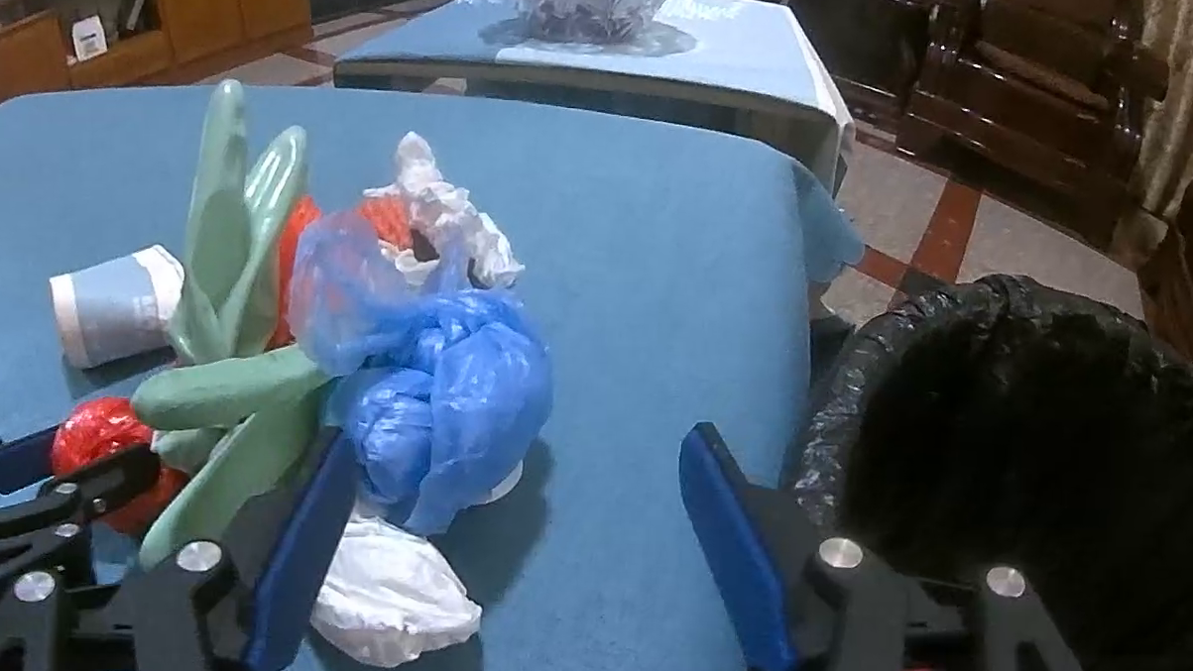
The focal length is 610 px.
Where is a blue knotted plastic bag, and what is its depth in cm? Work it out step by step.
Pixel: (443, 398)
Opposite edges: (343, 214), (493, 488)
Size in the image = sqrt((493 - 343)^2 + (488 - 214)^2) = 312 px
Actual size: about 8.8 cm
Depth = focal length * actual size / size in the image = 610 * 8.8 / 312 = 17.2 cm
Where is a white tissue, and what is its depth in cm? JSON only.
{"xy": [394, 600], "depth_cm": 14.3}
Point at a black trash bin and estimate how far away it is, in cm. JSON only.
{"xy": [1015, 421], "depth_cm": 25.0}
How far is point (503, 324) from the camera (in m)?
0.194
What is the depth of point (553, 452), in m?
0.227
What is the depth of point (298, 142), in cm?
25.0
